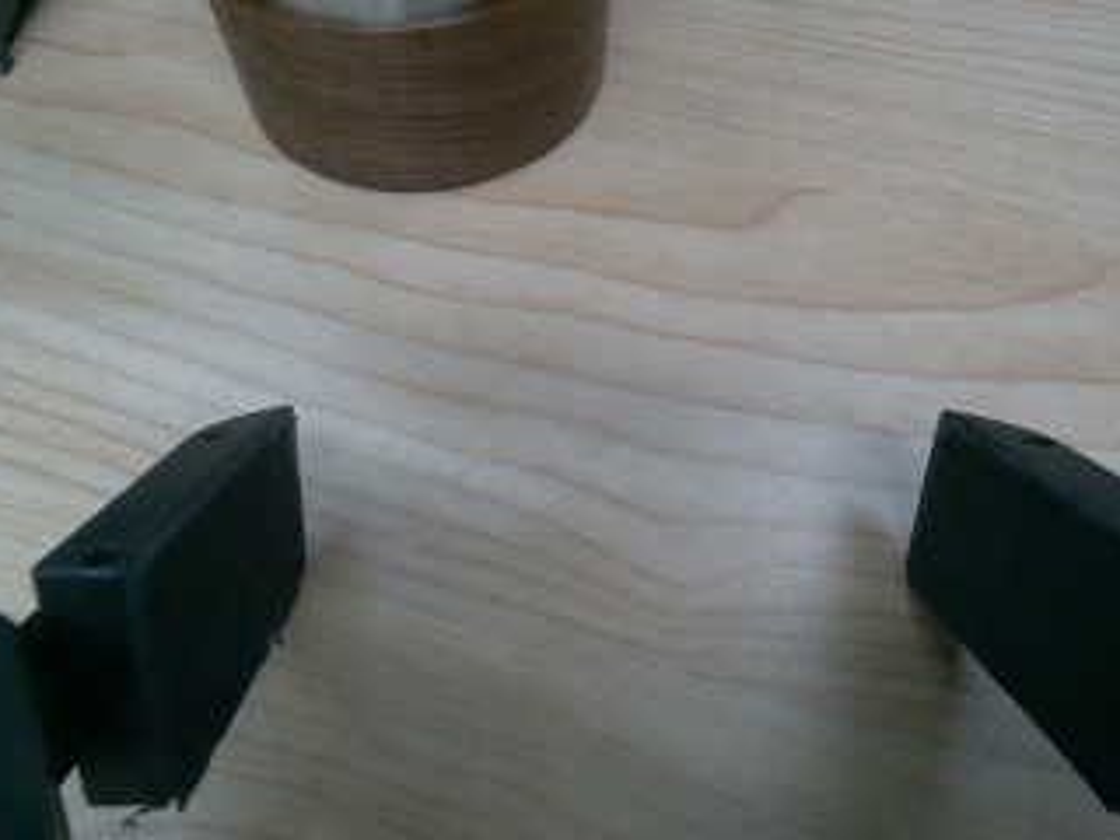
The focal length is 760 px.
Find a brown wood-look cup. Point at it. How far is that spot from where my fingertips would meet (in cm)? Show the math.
Where the fingertips would meet: pixel (590, 463), depth ≈ 11.2 cm
Brown wood-look cup: pixel (421, 103), depth ≈ 11.6 cm
Forward = object depth − fingertip depth = 11.6 − 11.2 = 0.4 cm
Right of the fingertips ≈ -2.6 cm
Down from the fingertips ≈ -5.5 cm
Distance = √(forward² + right² + down²) = √(0.4² + (-2.6)² + (-5.5)²) = 6.1 cm
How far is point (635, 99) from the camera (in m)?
0.144
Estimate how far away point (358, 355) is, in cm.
11.8
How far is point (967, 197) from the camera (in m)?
0.132
